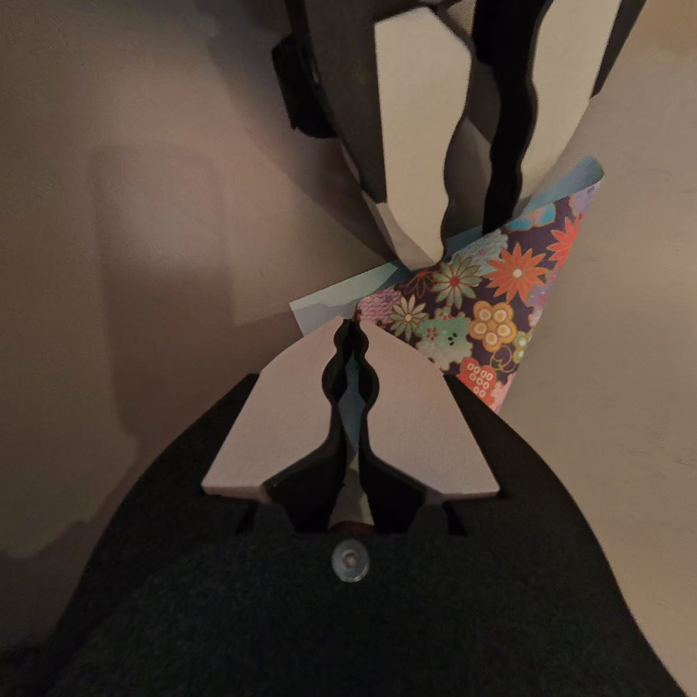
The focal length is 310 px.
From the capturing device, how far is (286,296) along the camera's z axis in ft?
0.47

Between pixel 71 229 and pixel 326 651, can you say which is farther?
pixel 71 229

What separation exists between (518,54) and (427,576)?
0.13 m

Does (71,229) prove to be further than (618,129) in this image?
No

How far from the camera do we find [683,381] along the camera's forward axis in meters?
0.18

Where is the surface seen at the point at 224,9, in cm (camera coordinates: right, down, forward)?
(-5.2, -14.2, 12.9)

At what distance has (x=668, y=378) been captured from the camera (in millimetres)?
175

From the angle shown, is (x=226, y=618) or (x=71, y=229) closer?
(x=226, y=618)

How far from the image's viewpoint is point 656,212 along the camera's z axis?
0.543 ft

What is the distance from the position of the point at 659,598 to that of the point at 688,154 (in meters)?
0.26

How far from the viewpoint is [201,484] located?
0.211 ft

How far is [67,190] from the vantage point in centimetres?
12.6

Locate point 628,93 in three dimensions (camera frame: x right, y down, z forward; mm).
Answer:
(147, -134, 158)

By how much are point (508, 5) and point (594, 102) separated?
0.380 feet

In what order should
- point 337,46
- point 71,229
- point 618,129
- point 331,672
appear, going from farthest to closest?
point 618,129 → point 71,229 → point 337,46 → point 331,672

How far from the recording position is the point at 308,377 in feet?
0.30

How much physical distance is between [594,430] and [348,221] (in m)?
0.18

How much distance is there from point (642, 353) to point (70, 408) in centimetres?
28.9

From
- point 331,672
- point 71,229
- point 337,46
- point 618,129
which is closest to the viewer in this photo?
point 331,672

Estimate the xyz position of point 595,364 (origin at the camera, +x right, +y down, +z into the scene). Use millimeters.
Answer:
(137, 9, 168)

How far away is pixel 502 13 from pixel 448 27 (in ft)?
0.10

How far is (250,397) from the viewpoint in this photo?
0.09m

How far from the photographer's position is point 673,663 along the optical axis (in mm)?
191
